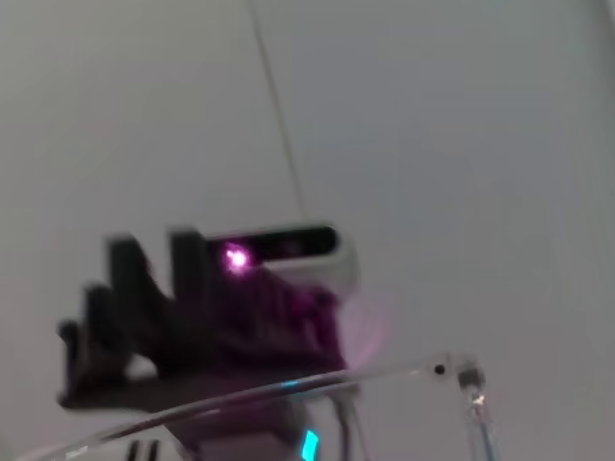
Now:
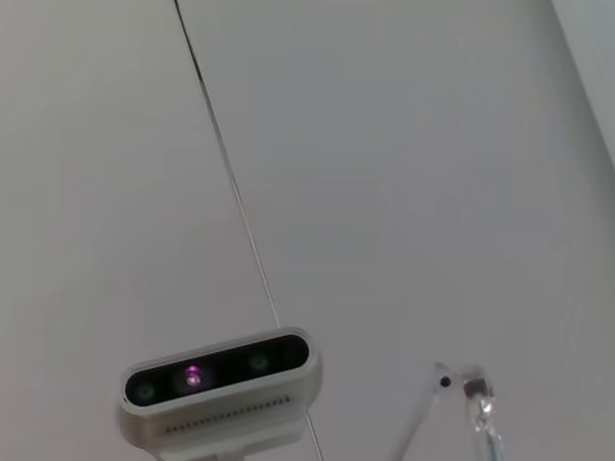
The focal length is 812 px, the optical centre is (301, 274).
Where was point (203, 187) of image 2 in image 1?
[259, 145]
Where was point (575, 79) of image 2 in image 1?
out of view
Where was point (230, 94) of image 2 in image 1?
[291, 57]
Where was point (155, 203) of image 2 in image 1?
[212, 158]
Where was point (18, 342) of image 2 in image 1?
[74, 280]
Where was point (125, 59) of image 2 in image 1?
[192, 17]
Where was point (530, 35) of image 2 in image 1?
[586, 19]
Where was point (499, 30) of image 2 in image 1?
[556, 11]
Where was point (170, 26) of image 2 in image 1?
out of view
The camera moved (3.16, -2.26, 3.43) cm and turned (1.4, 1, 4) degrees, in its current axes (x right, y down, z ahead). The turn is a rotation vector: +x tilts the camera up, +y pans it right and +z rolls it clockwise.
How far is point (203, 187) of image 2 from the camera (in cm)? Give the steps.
In image 1: (259, 145)
Lens distortion: small
With the camera's turn undone = (259, 145) rotated by (-1.4, -1, -4) degrees = (237, 169)
Parallax in x = 237 - 203 = 34 px
Pixels from centre = 237 - 301 = -64 px
Depth = (focal length · move right - pixels from centre · move ahead) / parallax = (812 · 3.16 - (-64) · 3.43) / 34 = (2565.92 - (-219.52)) / 34 = 2785.44 / 34 = 81.9 cm
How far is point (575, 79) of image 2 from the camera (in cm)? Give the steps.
In image 1: out of view, so can't triangulate
Depth by eye ≈ 86.1 cm
